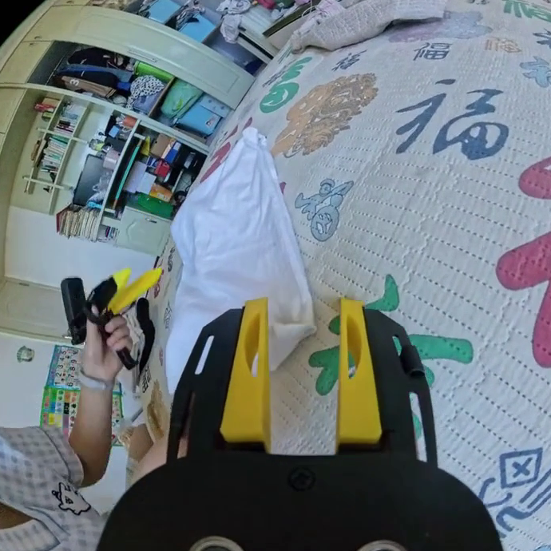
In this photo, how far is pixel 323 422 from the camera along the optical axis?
134 millimetres

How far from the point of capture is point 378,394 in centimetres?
6.1

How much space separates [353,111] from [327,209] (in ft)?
0.412

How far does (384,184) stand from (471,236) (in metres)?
0.077

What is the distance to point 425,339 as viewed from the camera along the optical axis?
0.101 m

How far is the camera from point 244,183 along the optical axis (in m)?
0.302

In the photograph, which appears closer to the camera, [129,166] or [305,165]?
[305,165]

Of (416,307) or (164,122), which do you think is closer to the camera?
(416,307)

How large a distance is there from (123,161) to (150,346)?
67.68 inches

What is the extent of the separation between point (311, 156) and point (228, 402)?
23.8 cm

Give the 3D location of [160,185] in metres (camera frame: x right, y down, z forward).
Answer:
(-1.105, -0.872, 1.952)

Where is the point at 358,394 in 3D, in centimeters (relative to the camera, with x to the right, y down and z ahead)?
(2.7, 3.8, 6.2)

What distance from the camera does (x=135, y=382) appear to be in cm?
61.1

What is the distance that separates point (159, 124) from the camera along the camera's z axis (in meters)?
1.450

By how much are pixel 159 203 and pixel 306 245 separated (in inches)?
86.02

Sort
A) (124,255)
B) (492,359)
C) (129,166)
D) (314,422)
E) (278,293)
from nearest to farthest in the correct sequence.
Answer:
(492,359) < (314,422) < (278,293) < (129,166) < (124,255)

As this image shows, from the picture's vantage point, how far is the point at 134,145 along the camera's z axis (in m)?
1.513

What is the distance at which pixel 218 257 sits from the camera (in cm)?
28.6

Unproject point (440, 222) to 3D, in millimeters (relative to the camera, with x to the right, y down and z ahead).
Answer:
(97, -35, 111)

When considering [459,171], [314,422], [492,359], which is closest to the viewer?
[492,359]

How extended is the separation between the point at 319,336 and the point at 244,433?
11.0 cm

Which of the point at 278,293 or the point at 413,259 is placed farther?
the point at 278,293

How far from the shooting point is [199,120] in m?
1.661
